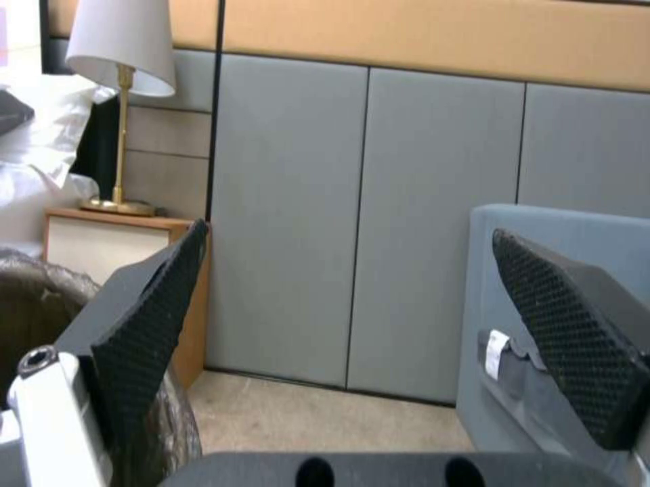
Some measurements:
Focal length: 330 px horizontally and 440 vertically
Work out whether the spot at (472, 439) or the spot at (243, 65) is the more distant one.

spot at (243, 65)

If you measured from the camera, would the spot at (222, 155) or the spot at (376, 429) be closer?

spot at (376, 429)

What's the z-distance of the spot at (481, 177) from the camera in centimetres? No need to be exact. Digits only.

117

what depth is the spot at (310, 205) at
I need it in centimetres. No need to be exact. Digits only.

121

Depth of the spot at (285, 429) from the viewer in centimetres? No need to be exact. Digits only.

97

